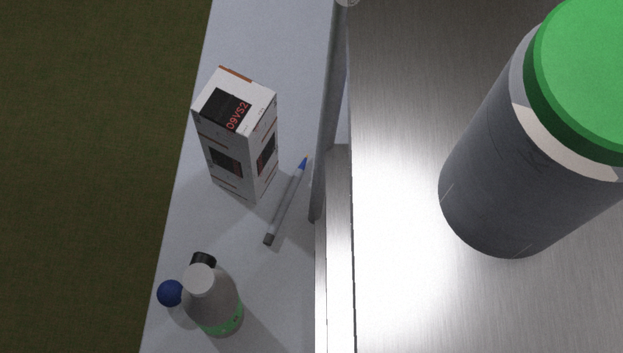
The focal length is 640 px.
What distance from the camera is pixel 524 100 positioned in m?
0.238

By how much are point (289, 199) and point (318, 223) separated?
5.3cm

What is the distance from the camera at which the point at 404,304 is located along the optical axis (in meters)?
0.340

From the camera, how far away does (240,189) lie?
841mm

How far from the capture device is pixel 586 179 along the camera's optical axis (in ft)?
0.767

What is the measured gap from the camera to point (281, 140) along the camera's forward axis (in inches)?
35.69

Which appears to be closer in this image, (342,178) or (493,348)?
(493,348)

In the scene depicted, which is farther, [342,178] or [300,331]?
[300,331]

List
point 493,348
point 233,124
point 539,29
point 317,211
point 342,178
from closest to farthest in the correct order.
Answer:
point 539,29 → point 493,348 → point 342,178 → point 233,124 → point 317,211

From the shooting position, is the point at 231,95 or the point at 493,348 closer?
the point at 493,348

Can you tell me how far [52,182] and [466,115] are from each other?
5.159 feet

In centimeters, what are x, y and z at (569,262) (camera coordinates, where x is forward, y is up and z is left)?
(35.2, -4.8, -14.3)

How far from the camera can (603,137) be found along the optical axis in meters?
0.216

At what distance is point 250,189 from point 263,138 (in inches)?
4.50

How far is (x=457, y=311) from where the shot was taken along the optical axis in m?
0.340

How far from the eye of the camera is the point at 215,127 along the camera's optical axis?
0.681 meters

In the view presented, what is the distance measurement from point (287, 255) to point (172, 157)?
100.5 centimetres

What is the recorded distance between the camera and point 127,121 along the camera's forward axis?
71.12 inches

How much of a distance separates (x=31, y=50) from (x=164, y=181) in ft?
1.923

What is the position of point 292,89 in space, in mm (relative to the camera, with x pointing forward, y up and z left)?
(936, 128, 29)

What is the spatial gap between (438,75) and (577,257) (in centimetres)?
13.3

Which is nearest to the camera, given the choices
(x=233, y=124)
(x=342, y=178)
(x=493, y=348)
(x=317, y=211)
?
(x=493, y=348)

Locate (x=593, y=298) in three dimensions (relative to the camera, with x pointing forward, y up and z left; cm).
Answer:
(34.5, -6.6, -15.3)
